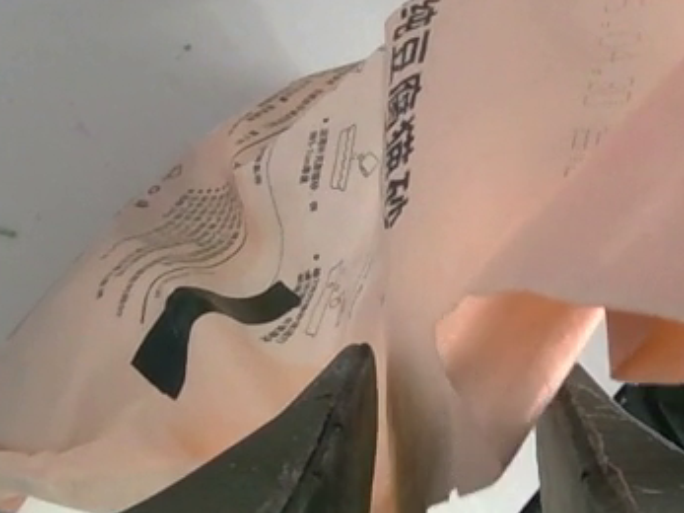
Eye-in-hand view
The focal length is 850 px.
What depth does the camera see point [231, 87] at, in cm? Point [231, 87] sits about 41.4 centimeters away.
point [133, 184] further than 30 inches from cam No
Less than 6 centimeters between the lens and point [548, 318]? No
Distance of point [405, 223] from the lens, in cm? It's roughly 15.6 centimeters from the lens.
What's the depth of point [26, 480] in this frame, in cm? Looks like 26.2 centimeters.
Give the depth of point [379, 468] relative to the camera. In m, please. The camera is 0.137 meters from point [379, 468].
